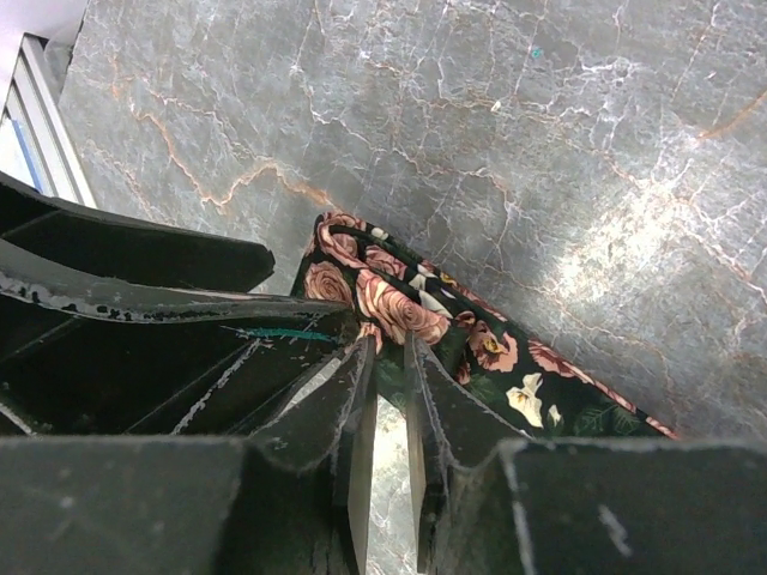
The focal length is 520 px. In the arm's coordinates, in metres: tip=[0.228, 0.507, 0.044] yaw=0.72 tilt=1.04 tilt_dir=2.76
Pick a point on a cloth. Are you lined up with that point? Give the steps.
Cloth: at (364, 272)
Spot straight below the gripper: (404, 345)
Error right in the picture ≈ -0.014 m
Error up in the picture ≈ 0.022 m
Picture right, in the arm's axes = (cos(yaw), sin(yaw)) = (cos(0.72), sin(0.72)) = (0.752, 0.659)
Picture up, in the arm's axes = (-sin(yaw), cos(yaw)) = (-0.659, 0.752)
Move = error right * picture right + error up * picture up = -0.014 * (0.752, 0.659) + 0.022 * (-0.659, 0.752) = (-0.025, 0.007) m
Target = tip + move = (0.228, 0.507) + (-0.025, 0.007) = (0.203, 0.514) m
Distance to move = sqrt((-0.025)^2 + 0.007^2) = 0.026 m
Lined up (within 0.02 m)? 0.026 >= 0.02, so no
